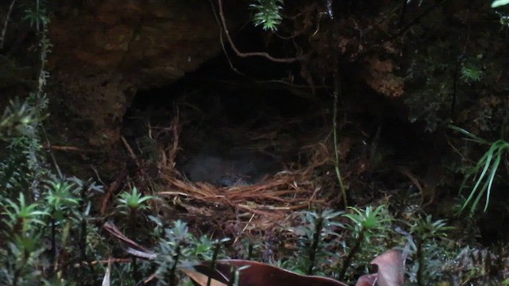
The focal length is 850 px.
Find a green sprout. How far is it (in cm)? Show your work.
Location: (134, 200)
Edges: (118, 201), (153, 197)
Apparent size = √((153 − 118)² + (201 − 197)²) = 35 px
Physical size ≈ 2.6 cm
Depth = focal length × physical size ÷ apparent size = 850 × 2.6 ÷ 35 = 63.1 cm
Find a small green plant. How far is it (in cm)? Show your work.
Location: (483, 170)
Edges: (472, 213), (487, 141)
Apparent size = √((487 − 472)² + (213 − 141)²) = 74 px
Physical size ≈ 6.4 cm
Depth = focal length × physical size ÷ apparent size = 850 × 6.4 ÷ 74 = 73.5 cm
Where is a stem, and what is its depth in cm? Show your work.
Location: (336, 137)
Edges: (334, 73), (345, 205)
Apparent size = √((345 − 334)² + (205 − 73)²) = 132 px
Physical size ≈ 12.4 cm
Depth = focal length × physical size ÷ apparent size = 850 × 12.4 ÷ 132 = 79.8 cm
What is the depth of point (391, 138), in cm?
82.5
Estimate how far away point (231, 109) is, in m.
0.939
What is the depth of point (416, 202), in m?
0.779
